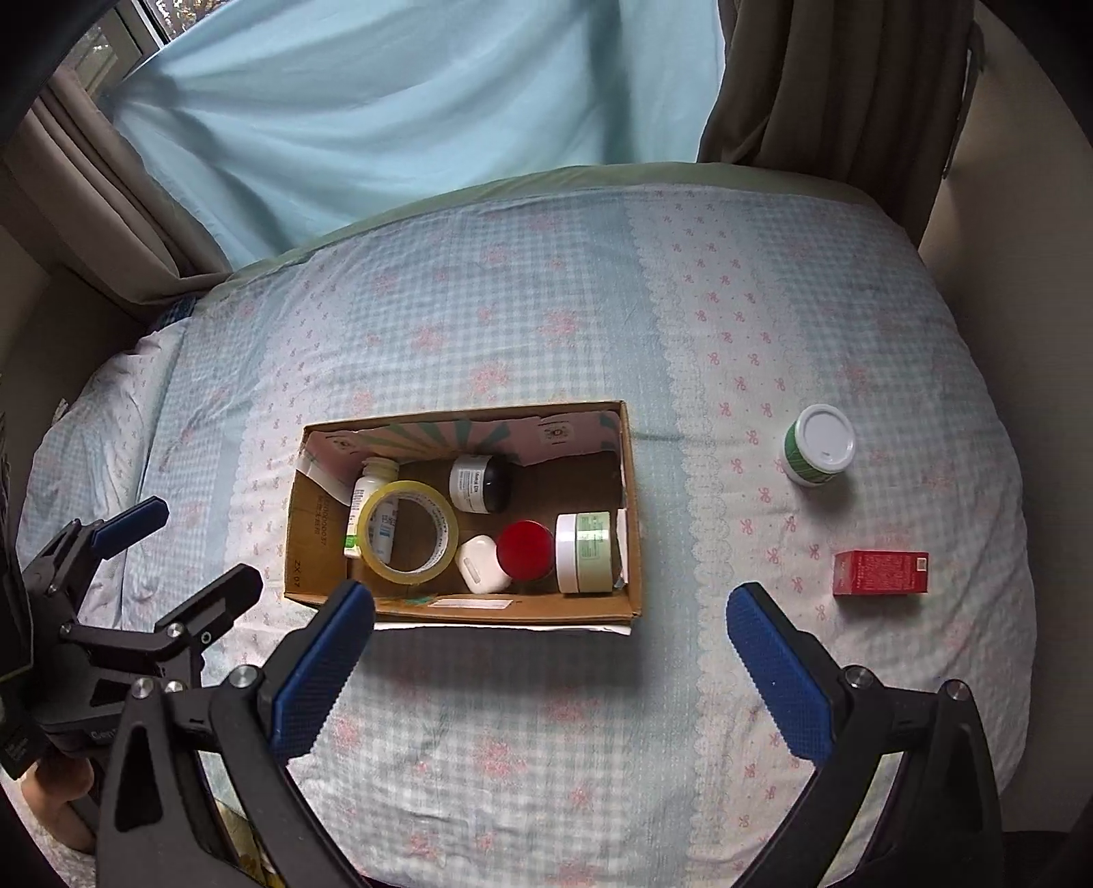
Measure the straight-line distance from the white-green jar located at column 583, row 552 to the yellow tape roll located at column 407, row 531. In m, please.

0.200

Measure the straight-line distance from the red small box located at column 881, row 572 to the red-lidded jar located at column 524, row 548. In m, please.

0.334

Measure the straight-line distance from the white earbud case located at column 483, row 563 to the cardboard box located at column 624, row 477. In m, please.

0.159

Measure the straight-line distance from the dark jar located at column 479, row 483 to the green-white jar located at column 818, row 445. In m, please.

0.311

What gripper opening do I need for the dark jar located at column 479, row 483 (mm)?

56

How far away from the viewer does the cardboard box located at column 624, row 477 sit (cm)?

30.6

